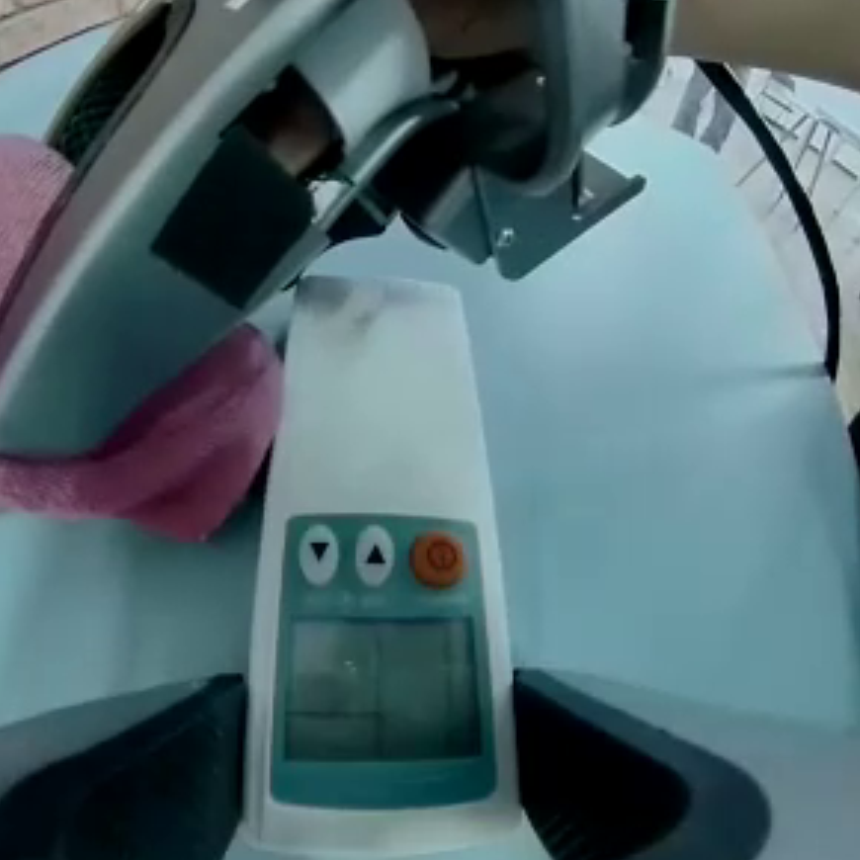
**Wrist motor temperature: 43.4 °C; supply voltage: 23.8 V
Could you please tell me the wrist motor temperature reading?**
The wrist motor temperature is 43.4 °C.

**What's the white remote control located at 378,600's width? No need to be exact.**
Around 52 millimeters across.

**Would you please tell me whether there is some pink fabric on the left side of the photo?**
Yes, there is.

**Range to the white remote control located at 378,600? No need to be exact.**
About 90 millimeters from the camera.

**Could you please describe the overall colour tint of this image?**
The image has a cool, blue-green tint.

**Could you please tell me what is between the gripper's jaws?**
A white remote control with a small screen is between the jaws.

